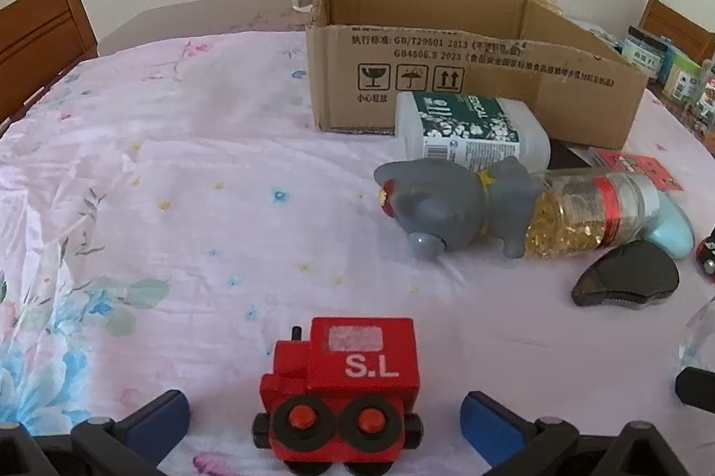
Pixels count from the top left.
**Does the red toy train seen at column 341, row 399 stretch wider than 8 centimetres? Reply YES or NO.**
NO

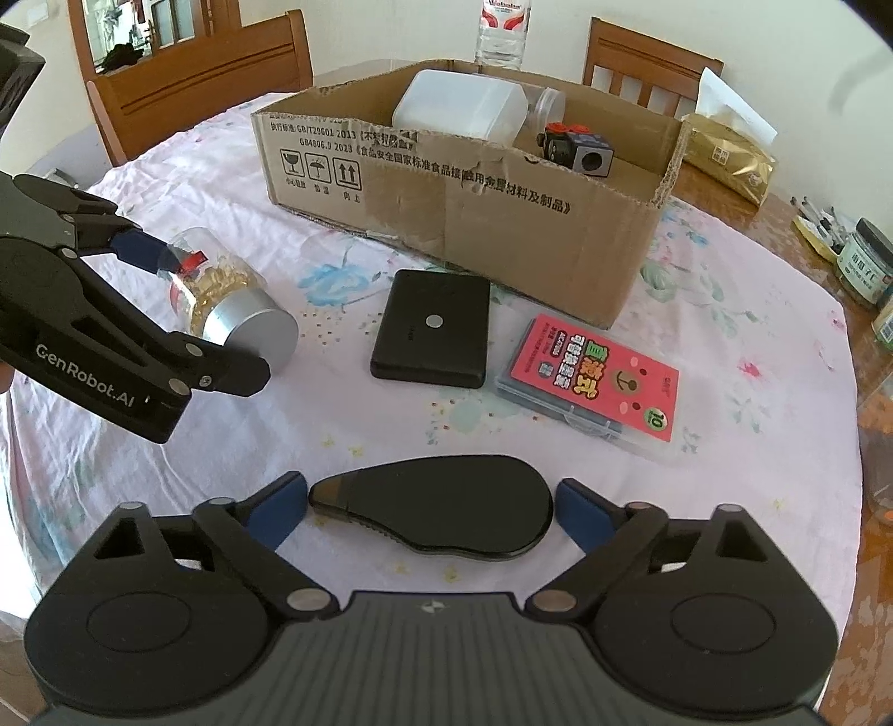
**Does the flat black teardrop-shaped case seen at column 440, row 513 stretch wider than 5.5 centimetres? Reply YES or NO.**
NO

